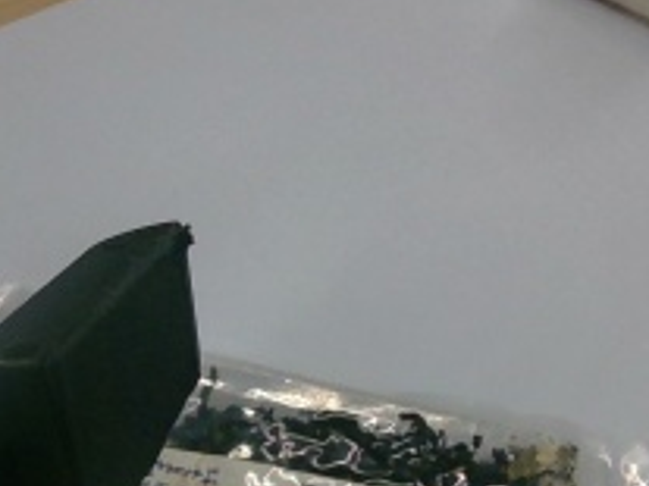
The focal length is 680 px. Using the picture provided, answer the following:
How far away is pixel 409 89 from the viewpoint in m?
0.371

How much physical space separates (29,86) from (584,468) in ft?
1.048

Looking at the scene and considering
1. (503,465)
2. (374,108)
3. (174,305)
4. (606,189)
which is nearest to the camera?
(174,305)

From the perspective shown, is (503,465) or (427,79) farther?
(427,79)

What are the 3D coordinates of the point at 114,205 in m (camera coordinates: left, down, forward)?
(0.091, -0.016, 0.315)

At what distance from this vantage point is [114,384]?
0.260 feet

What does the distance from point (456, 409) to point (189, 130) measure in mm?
192

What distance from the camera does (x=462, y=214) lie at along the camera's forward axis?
311 mm

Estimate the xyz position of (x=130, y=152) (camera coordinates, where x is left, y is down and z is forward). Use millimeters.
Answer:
(90, -42, 338)

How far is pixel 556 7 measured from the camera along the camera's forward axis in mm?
427

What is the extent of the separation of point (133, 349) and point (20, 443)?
16 millimetres

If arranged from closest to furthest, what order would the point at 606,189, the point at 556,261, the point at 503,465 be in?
the point at 503,465, the point at 556,261, the point at 606,189

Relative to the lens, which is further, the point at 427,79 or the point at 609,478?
the point at 427,79

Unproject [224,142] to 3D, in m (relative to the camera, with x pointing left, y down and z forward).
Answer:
(0.047, -0.048, 0.343)

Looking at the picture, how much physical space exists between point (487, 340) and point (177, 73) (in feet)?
0.723

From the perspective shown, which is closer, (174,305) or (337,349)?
(174,305)

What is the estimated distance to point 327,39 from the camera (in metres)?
0.400

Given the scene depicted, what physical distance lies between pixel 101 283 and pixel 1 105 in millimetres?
313

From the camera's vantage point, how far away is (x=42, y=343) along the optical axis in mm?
72

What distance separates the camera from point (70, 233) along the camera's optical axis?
30.5 cm

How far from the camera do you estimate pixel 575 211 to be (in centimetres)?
31.3

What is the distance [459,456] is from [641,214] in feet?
0.538

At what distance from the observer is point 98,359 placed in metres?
0.076
